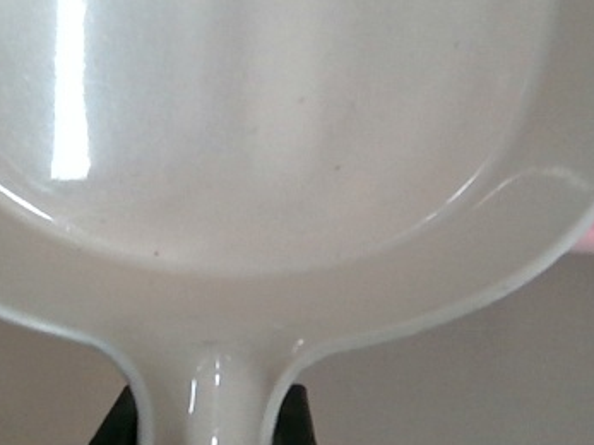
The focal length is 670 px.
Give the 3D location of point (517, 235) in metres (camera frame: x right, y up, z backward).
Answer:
(0.055, -0.003, -0.169)

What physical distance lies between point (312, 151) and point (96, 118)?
2.62 inches

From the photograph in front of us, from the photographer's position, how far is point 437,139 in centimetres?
20.7

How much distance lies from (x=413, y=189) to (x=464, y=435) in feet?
1.35

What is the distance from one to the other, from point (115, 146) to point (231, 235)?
0.04 m

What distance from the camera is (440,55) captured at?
208 mm

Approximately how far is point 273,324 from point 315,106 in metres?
0.08

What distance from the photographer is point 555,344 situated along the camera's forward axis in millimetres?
511

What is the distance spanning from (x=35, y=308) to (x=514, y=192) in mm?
130

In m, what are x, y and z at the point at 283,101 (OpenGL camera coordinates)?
(-0.004, 0.037, -0.204)

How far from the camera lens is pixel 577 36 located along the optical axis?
0.20 metres

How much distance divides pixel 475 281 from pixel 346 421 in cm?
43.4

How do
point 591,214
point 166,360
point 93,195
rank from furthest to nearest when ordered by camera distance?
point 93,195
point 591,214
point 166,360

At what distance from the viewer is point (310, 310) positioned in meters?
0.16

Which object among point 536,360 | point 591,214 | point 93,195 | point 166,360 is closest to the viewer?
point 166,360

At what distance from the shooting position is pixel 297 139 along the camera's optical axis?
20.5 centimetres

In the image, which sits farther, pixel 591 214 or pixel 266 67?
pixel 266 67

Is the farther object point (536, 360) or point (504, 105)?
point (536, 360)

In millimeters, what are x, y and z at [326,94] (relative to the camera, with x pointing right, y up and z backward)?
(9, 40, -205)

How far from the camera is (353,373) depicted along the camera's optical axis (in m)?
0.54

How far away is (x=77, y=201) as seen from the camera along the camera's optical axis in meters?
0.19

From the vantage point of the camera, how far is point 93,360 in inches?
21.89

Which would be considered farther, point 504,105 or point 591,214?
point 504,105
